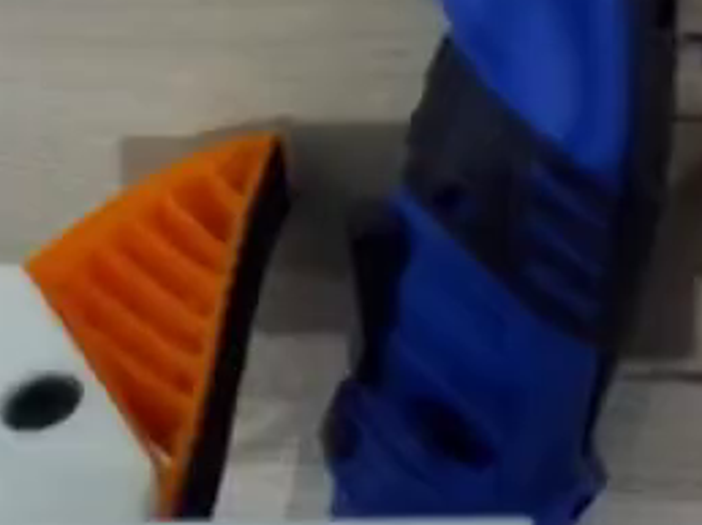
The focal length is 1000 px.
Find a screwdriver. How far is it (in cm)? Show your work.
Pixel: (518, 218)
Opposite edges: (385, 200), (649, 248)
Apparent size = sqrt((649 - 385)^2 + (248 - 200)^2) = 268 px
Actual size ≈ 4.7 cm
Depth = focal length * actual size / apparent size = 1000 * 4.7 / 268 = 17.5 cm
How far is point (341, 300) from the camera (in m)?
0.212
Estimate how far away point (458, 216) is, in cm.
16.8
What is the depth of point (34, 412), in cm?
14.2
